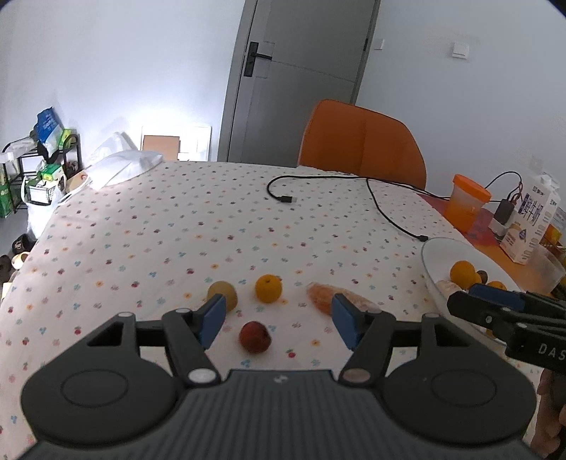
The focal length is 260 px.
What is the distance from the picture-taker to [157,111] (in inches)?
54.16

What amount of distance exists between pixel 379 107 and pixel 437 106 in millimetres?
475

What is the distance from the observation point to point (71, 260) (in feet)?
0.69

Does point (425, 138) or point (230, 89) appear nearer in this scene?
point (425, 138)

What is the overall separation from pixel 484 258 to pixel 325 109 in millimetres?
583

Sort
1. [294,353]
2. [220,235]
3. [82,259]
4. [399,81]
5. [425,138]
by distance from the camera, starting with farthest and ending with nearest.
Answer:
[399,81] → [425,138] → [220,235] → [82,259] → [294,353]

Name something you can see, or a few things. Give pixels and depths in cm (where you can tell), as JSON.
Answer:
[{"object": "dotted tablecloth", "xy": [177, 230], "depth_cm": 29.3}, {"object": "yellowish round fruit", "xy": [223, 290]}, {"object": "red fruit", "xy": [255, 337], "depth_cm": 18.0}]

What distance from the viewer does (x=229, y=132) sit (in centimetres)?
157.4

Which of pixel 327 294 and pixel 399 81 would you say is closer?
pixel 327 294

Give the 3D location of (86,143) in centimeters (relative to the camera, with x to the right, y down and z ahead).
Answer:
(-128.5, -61.3, 132.0)

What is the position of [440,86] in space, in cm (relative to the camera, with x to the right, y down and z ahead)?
(75.9, -70.8, 92.8)

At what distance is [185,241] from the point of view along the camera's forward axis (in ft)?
0.92

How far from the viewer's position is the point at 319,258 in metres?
0.30

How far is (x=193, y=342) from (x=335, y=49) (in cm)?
185.9

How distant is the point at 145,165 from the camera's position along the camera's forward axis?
1.278 feet

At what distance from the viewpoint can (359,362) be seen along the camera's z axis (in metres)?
0.07

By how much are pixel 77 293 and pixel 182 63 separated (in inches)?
61.65

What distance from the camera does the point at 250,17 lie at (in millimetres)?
1151
